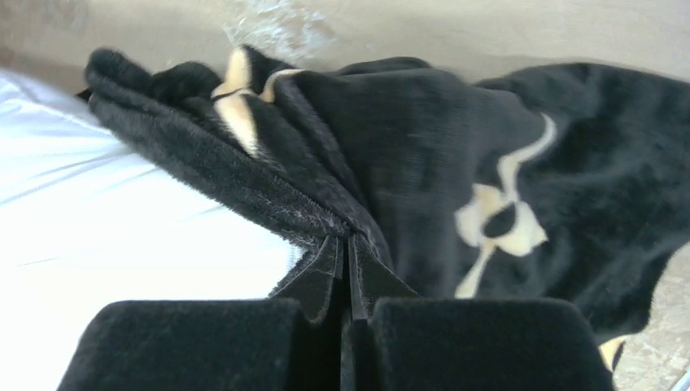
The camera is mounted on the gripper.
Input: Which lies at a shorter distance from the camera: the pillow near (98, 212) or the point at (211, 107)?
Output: Closer: the point at (211, 107)
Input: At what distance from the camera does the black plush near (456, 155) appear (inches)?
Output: Roughly 8.8 in.
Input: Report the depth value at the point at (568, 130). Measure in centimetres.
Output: Depth: 27.6 cm.
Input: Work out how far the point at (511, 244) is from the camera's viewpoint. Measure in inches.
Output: About 10.7 in from the camera.
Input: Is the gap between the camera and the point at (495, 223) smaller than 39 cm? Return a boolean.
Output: true
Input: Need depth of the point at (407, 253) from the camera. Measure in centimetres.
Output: It's roughly 20.9 cm from the lens.
